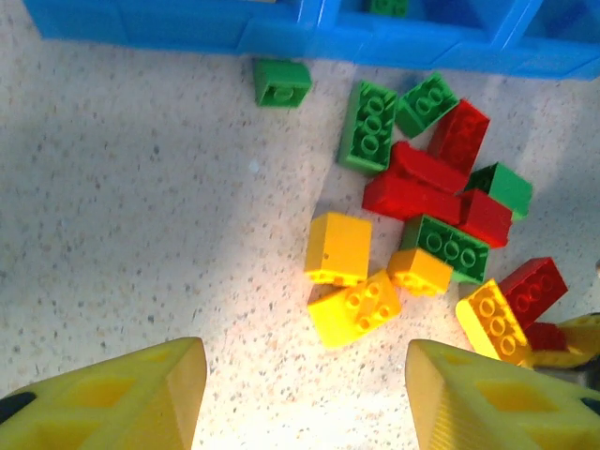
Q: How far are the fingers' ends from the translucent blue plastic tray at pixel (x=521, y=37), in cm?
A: approx 31.3 centimeters
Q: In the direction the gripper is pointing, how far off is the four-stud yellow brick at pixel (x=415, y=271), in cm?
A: 13.6 centimeters more.
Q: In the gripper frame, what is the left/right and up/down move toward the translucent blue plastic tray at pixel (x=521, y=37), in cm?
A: Move 16.8 centimeters to the right and 7.5 centimeters up.
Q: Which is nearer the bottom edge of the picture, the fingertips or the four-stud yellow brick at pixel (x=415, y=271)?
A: The fingertips are closer to the bottom edge than the four-stud yellow brick at pixel (x=415, y=271).
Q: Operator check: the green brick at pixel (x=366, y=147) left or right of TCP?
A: Right.
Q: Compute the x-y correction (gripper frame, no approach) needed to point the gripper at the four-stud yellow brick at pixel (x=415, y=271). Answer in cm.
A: In the end effector's frame, pointing the fingers straight at the four-stud yellow brick at pixel (x=415, y=271) calls for a shift of 7.3 centimeters to the right and 6.5 centimeters down.
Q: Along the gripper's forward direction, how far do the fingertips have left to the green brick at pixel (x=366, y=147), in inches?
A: 7.8 inches more.
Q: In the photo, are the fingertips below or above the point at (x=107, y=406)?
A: In the photo, the fingertips are above the point at (x=107, y=406).
